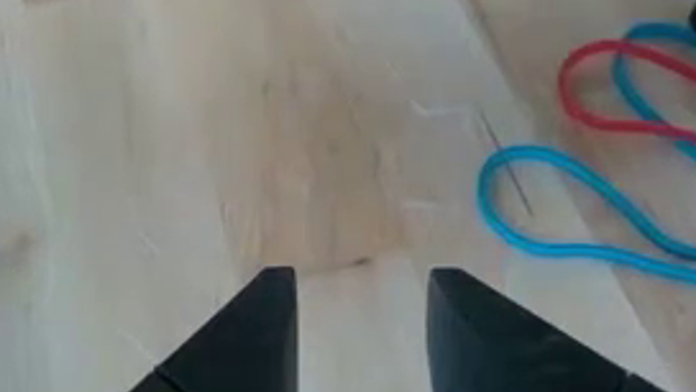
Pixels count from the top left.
> What's the range from the camera to the surface at <548, 298>?
[A] 208 mm
[B] 111 mm
[A] 208 mm
> Tell me: the surface at <16, 6> or the surface at <464, 365>, which is nearer the camera?
[A] the surface at <16, 6>
[B] the surface at <464, 365>
[B] the surface at <464, 365>
> closer one? the surface at <459, 226> / the surface at <275, 32>
[A] the surface at <275, 32>
[B] the surface at <459, 226>
[B] the surface at <459, 226>
> Along the viewing direction, how far away is the surface at <607, 219>?
[A] 460 mm
[B] 219 mm
[C] 105 mm
[B] 219 mm
